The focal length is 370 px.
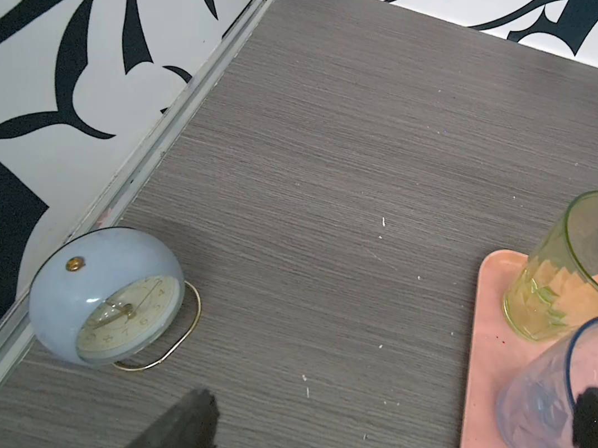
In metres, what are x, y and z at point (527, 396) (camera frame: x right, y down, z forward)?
(0.158, 0.113, 0.237)

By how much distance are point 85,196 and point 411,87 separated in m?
0.407

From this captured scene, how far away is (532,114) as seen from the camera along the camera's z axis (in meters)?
0.462

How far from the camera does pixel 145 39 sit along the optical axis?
1.561ft

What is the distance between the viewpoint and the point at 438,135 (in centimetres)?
45.1

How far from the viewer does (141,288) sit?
306 mm

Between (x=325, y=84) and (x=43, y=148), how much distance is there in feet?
0.988

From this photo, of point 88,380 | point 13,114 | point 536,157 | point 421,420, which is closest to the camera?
point 421,420

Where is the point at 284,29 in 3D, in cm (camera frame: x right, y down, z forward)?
(-1.7, -27.0, 55.9)

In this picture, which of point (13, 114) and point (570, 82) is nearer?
point (13, 114)

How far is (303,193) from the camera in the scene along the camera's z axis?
0.420 m

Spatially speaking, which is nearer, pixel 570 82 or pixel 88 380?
pixel 88 380

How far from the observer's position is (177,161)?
44.9 cm

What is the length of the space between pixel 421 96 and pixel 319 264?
270 millimetres

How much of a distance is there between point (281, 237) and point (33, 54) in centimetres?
25.1

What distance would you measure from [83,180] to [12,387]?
195 mm

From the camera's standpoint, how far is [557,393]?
0.637 ft

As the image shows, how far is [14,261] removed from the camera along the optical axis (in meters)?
0.425

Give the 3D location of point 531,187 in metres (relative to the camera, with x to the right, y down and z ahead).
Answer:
(0.284, -0.041, 0.405)

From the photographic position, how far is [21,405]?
0.346 m

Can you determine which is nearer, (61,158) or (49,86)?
(49,86)

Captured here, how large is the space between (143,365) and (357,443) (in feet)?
0.598

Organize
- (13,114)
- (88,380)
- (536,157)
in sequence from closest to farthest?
(88,380) < (13,114) < (536,157)
